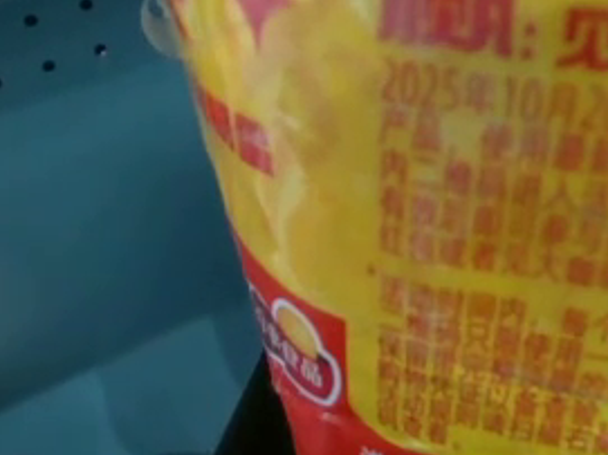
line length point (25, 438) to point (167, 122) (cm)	15.7
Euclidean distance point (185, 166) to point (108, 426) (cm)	12.3
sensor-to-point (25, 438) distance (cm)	24.9
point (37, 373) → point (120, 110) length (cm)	13.6
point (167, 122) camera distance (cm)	35.0
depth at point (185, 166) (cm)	33.2
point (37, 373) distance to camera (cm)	26.5
